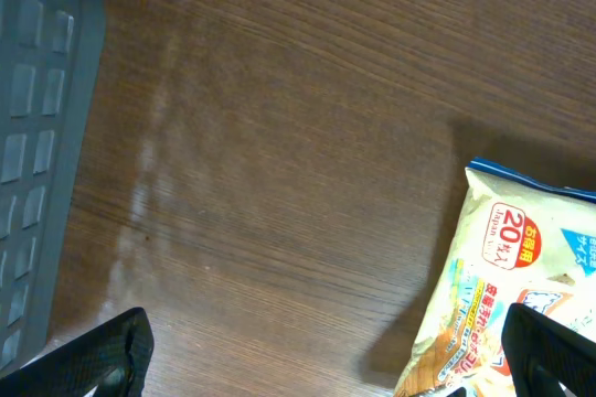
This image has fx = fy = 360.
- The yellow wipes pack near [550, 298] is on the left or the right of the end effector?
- That's right.
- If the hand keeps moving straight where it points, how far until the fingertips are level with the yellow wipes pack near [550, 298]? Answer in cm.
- About 10.3 cm along the axis.
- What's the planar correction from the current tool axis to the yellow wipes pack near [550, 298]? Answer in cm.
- It's 13.9 cm right and 8.2 cm down.
